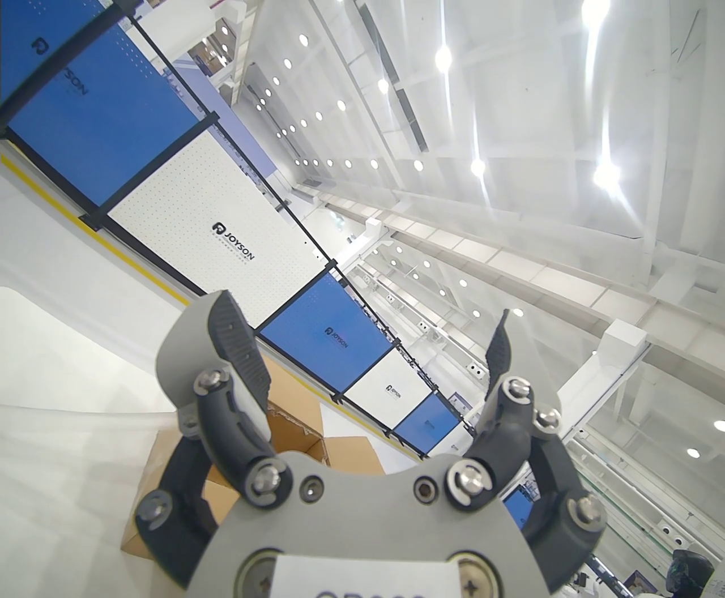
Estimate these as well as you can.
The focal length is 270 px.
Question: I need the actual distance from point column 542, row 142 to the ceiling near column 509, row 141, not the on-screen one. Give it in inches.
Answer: 39.1 in

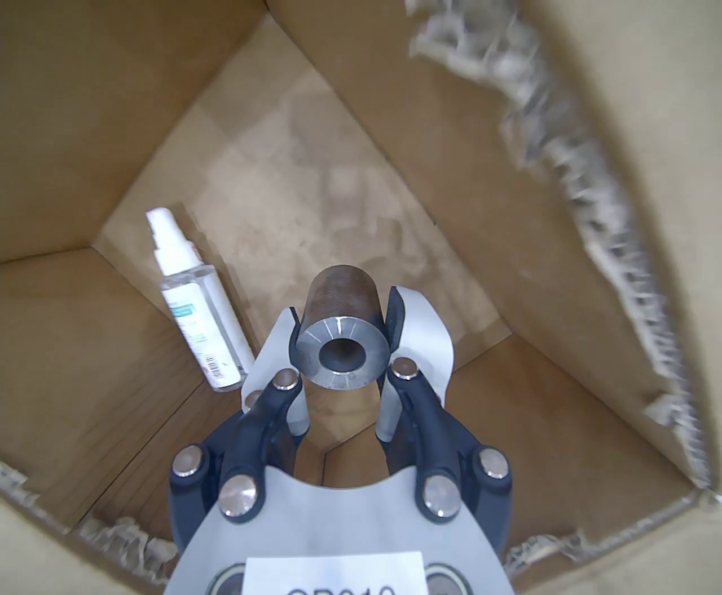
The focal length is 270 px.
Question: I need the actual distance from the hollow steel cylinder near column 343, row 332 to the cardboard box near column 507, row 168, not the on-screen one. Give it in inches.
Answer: 3.0 in

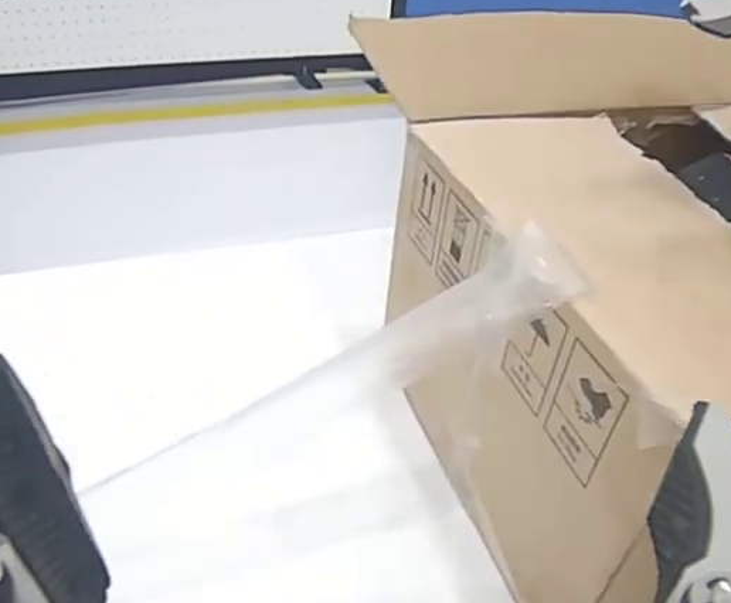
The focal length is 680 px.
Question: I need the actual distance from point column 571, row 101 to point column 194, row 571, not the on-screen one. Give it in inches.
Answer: 13.2 in

